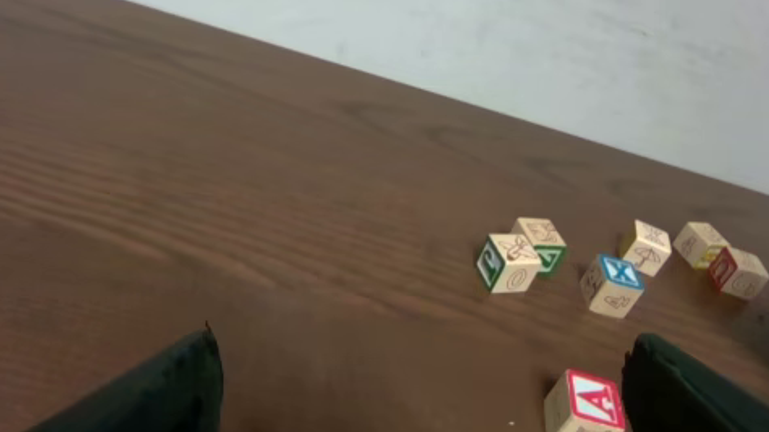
<question>Robot, how far are your fingertips from the block at (609, 285)?</question>
<answer>~0.31m</answer>
<question>Looking at the image, is the cube at (645, 248) situated on the gripper's left or right?</question>
<answer>right</answer>
<question>From where this photo was taken, how far away is the cube at (645, 248)?</question>
<answer>~0.42m</answer>
